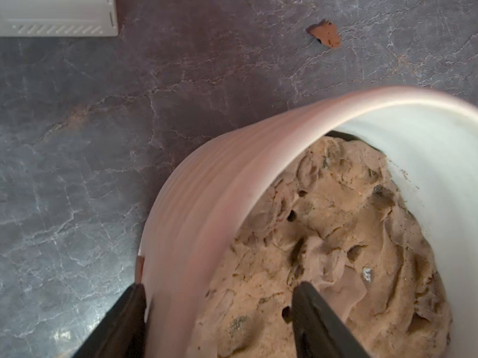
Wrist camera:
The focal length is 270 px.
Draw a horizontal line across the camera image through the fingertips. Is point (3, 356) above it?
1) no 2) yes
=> 1)
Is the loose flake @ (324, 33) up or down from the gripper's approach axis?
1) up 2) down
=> 1)
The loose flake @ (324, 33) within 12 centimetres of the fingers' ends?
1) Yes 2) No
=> 2)
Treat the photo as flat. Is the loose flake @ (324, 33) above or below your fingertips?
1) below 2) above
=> 2)
